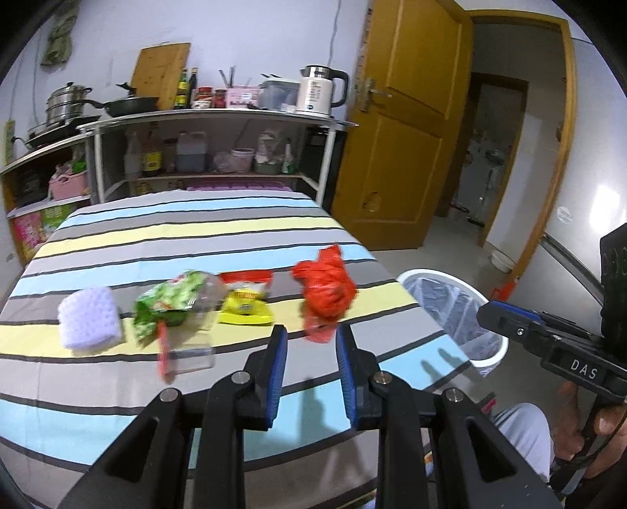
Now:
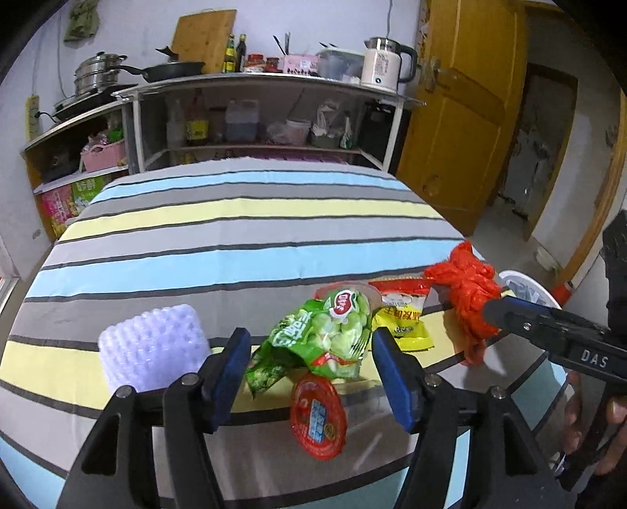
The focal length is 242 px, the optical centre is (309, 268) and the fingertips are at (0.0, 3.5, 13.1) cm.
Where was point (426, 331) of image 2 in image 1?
[270, 311]
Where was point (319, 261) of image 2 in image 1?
[205, 266]
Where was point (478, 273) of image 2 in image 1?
[326, 264]
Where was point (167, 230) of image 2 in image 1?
[109, 248]
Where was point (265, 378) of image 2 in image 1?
[145, 328]
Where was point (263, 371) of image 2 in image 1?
[143, 324]
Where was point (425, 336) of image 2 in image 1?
[269, 315]
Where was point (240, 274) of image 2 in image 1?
[150, 276]
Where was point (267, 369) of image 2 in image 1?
[145, 323]
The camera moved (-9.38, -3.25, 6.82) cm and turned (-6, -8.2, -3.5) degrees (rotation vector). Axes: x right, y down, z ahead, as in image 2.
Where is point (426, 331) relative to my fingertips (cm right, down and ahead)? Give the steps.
Match in image 1: (270, 311)
Lens distortion: too large to triangulate
Depth ≈ 16.2 cm
Right of the camera ≈ 8.8 cm
Down from the camera ≈ 4.7 cm
Offset = (right, down, depth) − fingertips = (8.8, 4.7, 16.2) − (0.0, 3.5, 13.1) = (8.8, 1.2, 3.1) cm
Between the fingers? no
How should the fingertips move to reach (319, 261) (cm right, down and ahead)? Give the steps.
Match in image 1: (205, 266)
Lens distortion: too large to triangulate
Depth ≈ 22.0 cm
Right of the camera = (x − centre x) × depth / focal length = (319 − 309) × 22.0 / 242 = 0.9 cm
Down from the camera = (y − centre y) × depth / focal length = (261 − 268) × 22.0 / 242 = -0.6 cm
Offset = (right, down, depth) − fingertips = (0.9, -0.6, 22.0) − (0.0, 3.5, 13.1) = (0.9, -4.1, 8.9) cm
Between the fingers? no
